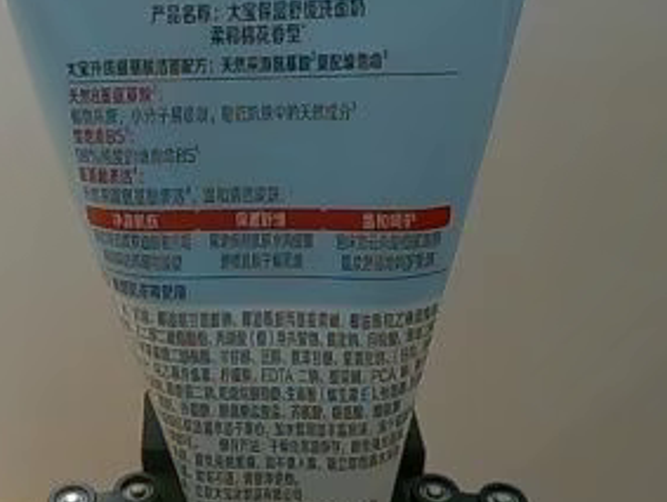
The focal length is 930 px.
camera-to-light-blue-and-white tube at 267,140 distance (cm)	10.8
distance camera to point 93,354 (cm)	41.5
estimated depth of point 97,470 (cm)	42.6
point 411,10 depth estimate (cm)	9.8
